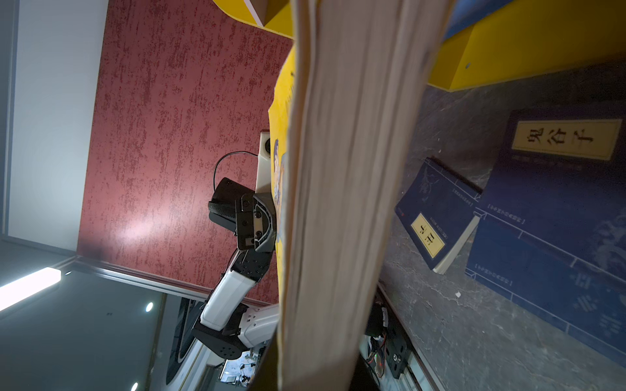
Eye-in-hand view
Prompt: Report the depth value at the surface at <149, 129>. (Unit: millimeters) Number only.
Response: 703

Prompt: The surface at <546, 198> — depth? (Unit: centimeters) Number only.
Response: 22.0

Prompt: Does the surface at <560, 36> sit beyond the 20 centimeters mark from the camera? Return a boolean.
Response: True

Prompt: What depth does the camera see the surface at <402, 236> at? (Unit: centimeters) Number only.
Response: 49.8

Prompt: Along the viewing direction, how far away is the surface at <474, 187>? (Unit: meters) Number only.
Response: 0.336

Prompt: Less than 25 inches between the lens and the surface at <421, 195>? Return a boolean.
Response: True

